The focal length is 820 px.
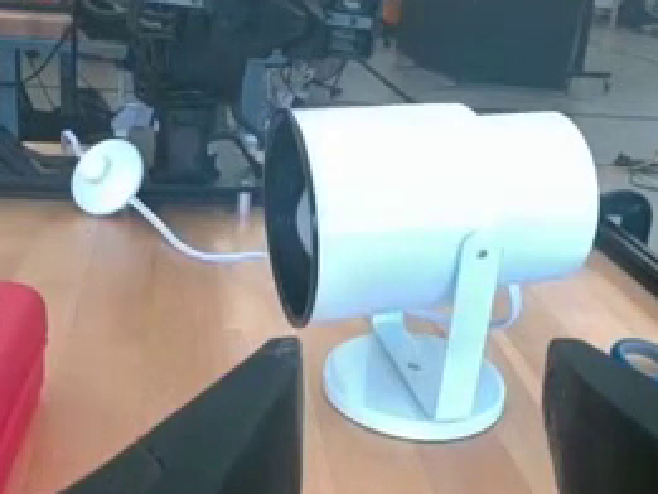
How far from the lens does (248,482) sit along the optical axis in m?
0.08

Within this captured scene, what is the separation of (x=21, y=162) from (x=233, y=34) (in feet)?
0.91

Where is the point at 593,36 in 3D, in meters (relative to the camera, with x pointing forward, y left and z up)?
(3.812, -1.244, 0.988)

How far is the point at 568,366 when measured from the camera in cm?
9.7

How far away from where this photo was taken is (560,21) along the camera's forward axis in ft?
12.18

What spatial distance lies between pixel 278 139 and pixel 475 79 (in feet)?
11.48

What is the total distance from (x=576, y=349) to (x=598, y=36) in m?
4.04

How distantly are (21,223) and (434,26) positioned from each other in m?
3.31

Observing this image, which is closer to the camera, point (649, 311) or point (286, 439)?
point (286, 439)

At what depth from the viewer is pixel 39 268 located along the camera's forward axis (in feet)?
2.00

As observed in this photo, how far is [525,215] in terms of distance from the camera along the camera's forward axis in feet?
1.31

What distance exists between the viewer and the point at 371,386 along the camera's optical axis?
465 millimetres

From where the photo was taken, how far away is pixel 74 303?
1.830 feet

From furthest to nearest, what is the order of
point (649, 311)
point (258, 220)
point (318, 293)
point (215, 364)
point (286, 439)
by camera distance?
1. point (258, 220)
2. point (649, 311)
3. point (215, 364)
4. point (318, 293)
5. point (286, 439)

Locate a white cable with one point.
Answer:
(215,258)

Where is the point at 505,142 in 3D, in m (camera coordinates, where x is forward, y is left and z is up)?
(0.413, -0.090, 0.053)

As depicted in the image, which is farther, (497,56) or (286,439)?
(497,56)

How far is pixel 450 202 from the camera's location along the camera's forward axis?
39.7 centimetres
